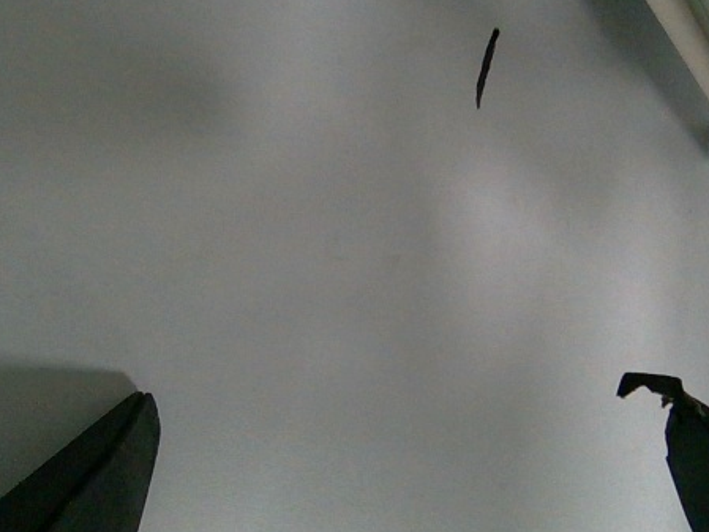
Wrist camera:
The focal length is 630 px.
What depth would a depth sensor at the camera report for the spot at pixel (191, 445)? No need to be exact. Use a full sentence.
Relative to the camera, the spot at pixel (191, 445) sits at a depth of 11 centimeters.

If I'm looking through this camera, how far away is the spot at pixel (543, 390)? No need to be exact. Use a full sentence.
The camera's distance to the spot at pixel (543, 390) comes out to 19 centimeters.

From the camera's point of view, is the spot at pixel (597, 280) or the spot at pixel (231, 423) farther away? Use a full sentence.
Measured from the camera, the farther of the spot at pixel (231, 423) and the spot at pixel (597, 280) is the spot at pixel (597, 280).

